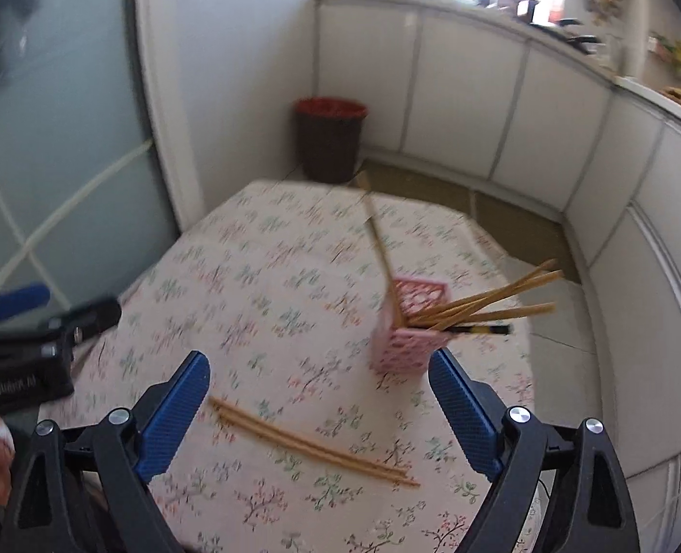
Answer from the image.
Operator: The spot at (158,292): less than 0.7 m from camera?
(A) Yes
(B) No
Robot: A
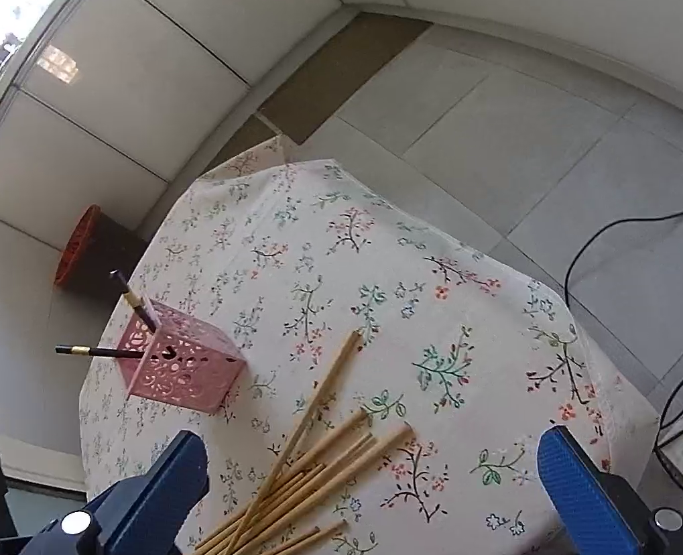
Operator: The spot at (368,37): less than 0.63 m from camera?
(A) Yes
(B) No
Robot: B
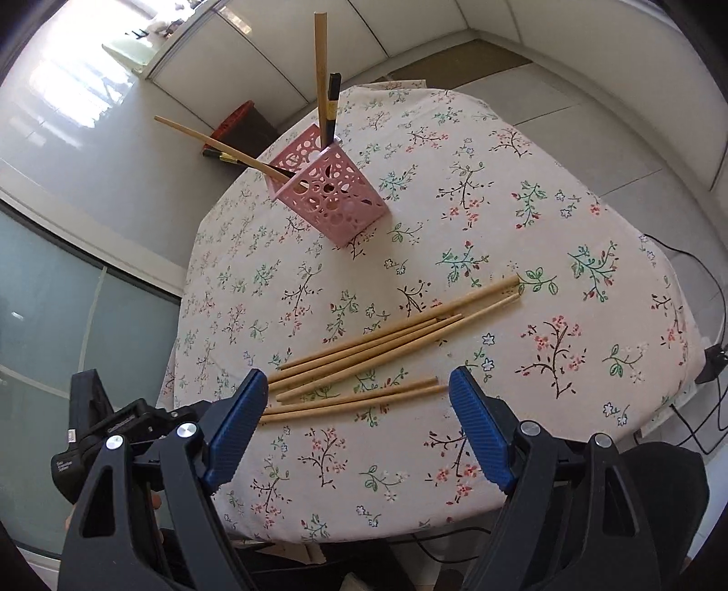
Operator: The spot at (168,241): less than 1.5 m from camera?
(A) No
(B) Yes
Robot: B
